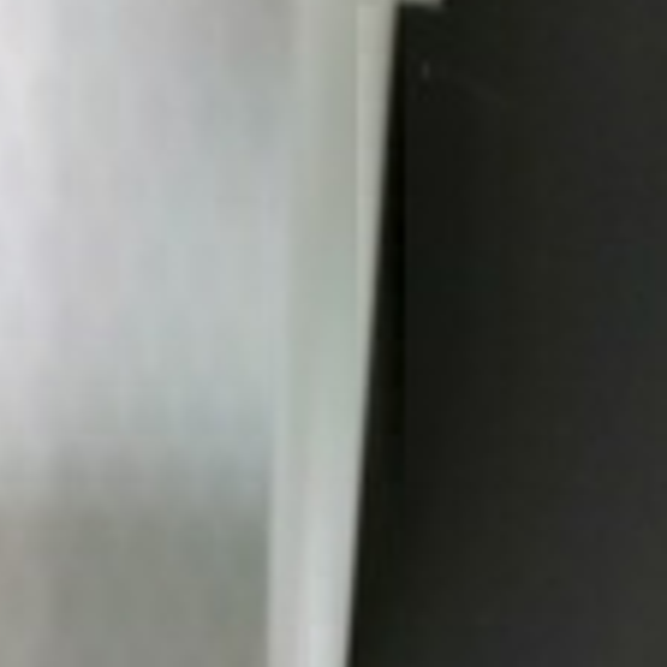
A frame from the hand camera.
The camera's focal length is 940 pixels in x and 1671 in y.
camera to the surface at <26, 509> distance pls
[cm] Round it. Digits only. 13
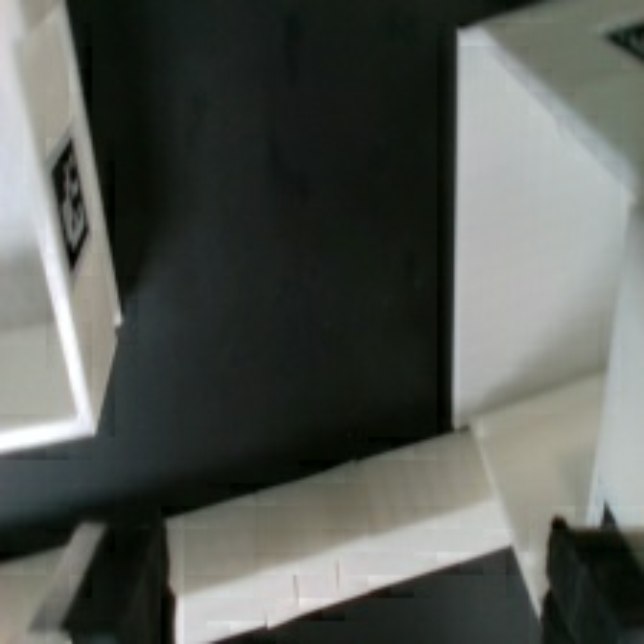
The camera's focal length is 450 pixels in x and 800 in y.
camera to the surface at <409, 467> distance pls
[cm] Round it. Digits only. 23
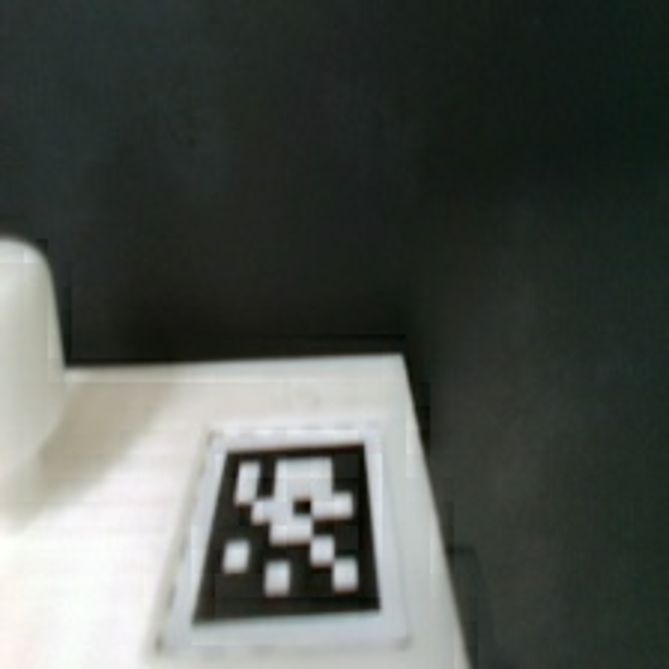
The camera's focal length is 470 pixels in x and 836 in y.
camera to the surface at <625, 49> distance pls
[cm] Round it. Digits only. 8
